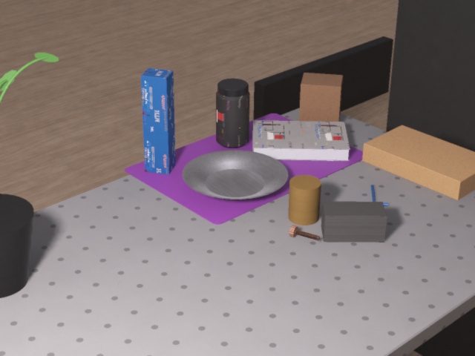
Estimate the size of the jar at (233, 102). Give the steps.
True size ≈ 13.1 cm
Endpoints: (233, 78), (233, 147)
Size in the image = 147 − 78 = 69 px
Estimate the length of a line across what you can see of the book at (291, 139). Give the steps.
True size ≈ 17.9 cm
Endpoints: (252, 139), (347, 141)
Size in the image = √((347 − 252)² + (141 − 139)²) = 95 px
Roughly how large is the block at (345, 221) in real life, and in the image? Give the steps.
True size ≈ 10.2 cm
Endpoints: (321, 221), (386, 222)
Size in the image = √((386 − 321)² + (222 − 221)²) = 65 px
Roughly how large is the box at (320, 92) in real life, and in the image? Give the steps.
True size ≈ 9.4 cm
Endpoints: (319, 121), (322, 74)
Size in the image = √((322 − 319)² + (121 − 74)²) = 47 px
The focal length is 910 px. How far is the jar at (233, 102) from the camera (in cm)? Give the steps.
Depth = focal length × true size / size in the image = 910 × 13.1 / 69 = 172.8 cm
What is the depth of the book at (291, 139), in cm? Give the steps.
Depth = focal length × true size / size in the image = 910 × 17.9 / 95 = 171.5 cm
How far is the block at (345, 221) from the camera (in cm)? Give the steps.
Depth = focal length × true size / size in the image = 910 × 10.2 / 65 = 142.8 cm
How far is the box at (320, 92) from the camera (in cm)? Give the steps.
Depth = focal length × true size / size in the image = 910 × 9.4 / 47 = 182.0 cm
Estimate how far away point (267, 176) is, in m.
1.628
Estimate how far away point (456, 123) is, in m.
2.042
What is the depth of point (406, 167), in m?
1.633
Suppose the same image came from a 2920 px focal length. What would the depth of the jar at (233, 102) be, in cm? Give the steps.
Depth = focal length × true size / size in the image = 2920 × 13.1 / 69 = 554.4 cm
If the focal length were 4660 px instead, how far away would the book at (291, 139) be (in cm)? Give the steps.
Depth = focal length × true size / size in the image = 4660 × 17.9 / 95 = 878.0 cm
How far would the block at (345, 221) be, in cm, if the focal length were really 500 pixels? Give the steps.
Depth = focal length × true size / size in the image = 500 × 10.2 / 65 = 78.5 cm
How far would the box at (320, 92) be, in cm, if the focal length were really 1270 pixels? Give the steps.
Depth = focal length × true size / size in the image = 1270 × 9.4 / 47 = 254.0 cm
